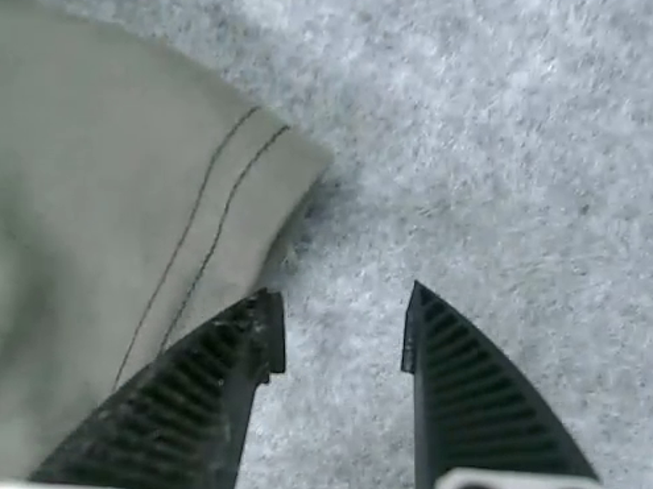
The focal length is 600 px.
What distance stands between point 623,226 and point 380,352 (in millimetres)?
74

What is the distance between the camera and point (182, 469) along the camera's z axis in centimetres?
8.5

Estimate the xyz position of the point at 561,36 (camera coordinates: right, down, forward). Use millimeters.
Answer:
(56, -50, 142)

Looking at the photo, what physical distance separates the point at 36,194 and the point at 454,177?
0.101 m

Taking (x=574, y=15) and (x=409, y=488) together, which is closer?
(x=574, y=15)

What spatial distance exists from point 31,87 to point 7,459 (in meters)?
0.098

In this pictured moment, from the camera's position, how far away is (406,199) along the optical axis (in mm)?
155

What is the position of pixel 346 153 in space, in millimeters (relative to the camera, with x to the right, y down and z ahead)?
(5, -23, 149)

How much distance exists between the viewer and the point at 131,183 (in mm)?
138

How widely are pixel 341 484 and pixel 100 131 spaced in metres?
0.126

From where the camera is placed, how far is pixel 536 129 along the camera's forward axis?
150 mm

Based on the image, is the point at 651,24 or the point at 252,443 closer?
the point at 651,24

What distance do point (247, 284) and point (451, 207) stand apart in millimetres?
57

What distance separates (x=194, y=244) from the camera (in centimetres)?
14.2

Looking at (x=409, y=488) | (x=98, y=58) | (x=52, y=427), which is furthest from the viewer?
(x=409, y=488)

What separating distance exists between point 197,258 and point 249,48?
5.1cm

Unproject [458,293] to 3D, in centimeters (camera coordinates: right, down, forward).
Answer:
(3.7, 1.3, 16.7)

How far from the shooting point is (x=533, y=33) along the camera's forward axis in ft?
0.463

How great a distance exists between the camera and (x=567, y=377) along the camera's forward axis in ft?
0.592

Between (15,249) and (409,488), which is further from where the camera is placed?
(409,488)

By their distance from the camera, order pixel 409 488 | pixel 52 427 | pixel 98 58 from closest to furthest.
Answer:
pixel 98 58 < pixel 52 427 < pixel 409 488

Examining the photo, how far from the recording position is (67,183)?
0.137m

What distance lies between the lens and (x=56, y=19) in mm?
131
